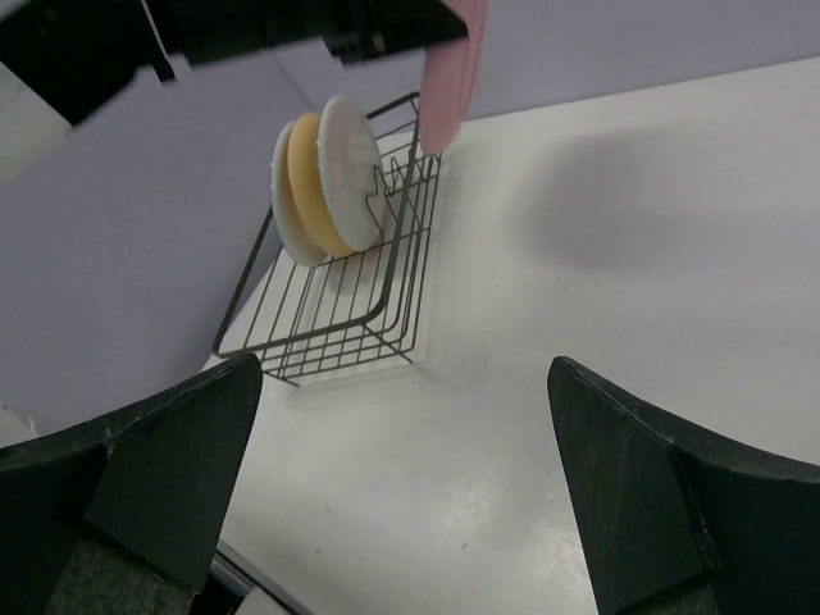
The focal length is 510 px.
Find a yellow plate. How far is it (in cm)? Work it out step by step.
Pixel: (303, 154)
Edge pixels: (297, 121), (331, 254)
Apparent size = √((331 - 297)² + (254 - 121)²) = 137 px
True size ≈ 17.4 cm
Depth = focal length · true size / apparent size = 510 · 17.4 / 137 = 64.8 cm
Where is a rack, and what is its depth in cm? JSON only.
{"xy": [368, 288], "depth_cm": 69.0}
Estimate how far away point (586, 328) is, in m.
0.480
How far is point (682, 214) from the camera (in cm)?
49.8
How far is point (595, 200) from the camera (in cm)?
56.9
